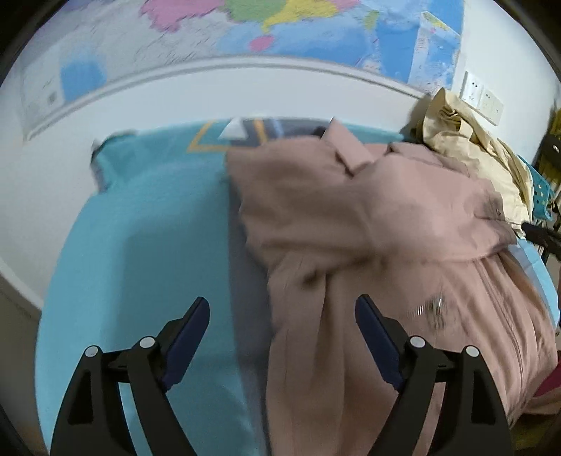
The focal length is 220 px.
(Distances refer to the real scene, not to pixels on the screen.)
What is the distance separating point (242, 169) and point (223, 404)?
0.200 m

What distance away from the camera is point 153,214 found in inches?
8.70

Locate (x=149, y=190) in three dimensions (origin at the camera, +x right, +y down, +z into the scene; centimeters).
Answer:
(-18.0, -7.0, 25.0)

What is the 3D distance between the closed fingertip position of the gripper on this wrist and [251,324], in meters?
0.046

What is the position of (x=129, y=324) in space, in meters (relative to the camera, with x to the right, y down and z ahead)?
(-0.128, 0.071, 0.140)

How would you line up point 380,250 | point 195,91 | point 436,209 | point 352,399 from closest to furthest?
point 352,399 < point 380,250 < point 436,209 < point 195,91

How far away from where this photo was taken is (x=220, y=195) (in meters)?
0.247

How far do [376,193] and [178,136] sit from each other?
301mm

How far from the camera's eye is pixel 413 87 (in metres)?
0.282

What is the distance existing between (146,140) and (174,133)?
5.0 centimetres

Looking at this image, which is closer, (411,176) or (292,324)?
(292,324)

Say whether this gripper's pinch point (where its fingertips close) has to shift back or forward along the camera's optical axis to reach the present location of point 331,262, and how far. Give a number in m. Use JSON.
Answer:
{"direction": "forward", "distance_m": 0.033}

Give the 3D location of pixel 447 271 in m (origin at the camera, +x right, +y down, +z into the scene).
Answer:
(0.183, 0.033, 0.182)

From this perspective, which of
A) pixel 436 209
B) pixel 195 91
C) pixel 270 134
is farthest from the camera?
pixel 270 134

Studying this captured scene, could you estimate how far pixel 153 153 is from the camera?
28.9cm

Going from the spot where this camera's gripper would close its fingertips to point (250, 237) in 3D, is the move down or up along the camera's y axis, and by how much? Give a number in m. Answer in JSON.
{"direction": "up", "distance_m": 0.038}

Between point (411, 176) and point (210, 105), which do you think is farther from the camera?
point (210, 105)

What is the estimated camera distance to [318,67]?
25.5cm

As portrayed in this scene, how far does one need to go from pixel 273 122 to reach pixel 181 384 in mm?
362

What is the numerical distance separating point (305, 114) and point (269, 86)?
0.079 meters

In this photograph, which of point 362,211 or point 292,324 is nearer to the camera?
point 292,324

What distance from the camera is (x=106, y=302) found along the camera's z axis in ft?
0.483

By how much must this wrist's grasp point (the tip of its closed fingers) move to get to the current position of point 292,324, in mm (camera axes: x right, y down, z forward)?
(8, 17, -3)

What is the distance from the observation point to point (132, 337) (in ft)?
0.440

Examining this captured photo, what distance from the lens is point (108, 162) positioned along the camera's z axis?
26.7cm

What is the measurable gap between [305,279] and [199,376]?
108 millimetres

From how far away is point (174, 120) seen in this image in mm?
279
